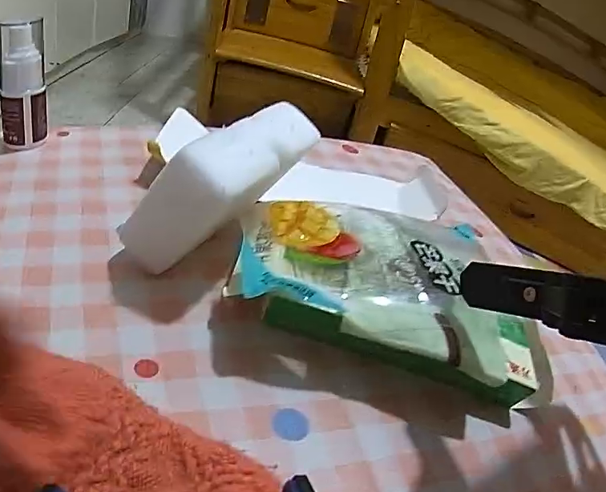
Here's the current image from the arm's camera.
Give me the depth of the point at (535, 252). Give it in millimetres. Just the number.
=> 1480
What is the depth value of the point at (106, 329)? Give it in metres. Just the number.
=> 0.191
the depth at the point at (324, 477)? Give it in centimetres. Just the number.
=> 16.5
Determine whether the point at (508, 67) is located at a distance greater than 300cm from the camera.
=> No
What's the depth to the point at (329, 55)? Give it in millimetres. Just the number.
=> 1517
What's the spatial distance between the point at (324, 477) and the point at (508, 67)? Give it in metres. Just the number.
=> 2.442
